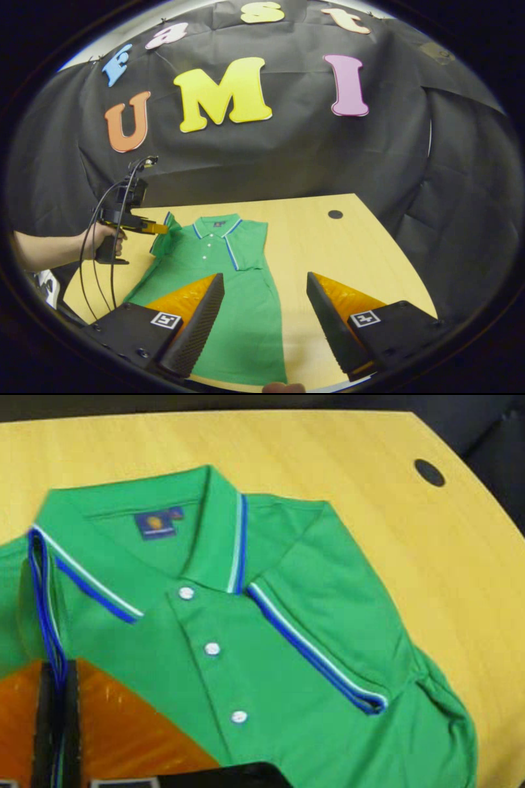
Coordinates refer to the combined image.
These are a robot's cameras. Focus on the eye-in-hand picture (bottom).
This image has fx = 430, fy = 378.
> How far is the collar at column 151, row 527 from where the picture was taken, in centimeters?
27.4 cm
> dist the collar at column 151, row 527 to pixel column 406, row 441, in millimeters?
432 mm
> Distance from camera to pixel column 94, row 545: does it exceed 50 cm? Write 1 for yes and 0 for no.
0
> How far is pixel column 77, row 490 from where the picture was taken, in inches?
10.3 in
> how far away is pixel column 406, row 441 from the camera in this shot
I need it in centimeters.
54.0 cm
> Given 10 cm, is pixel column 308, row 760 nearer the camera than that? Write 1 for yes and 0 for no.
0
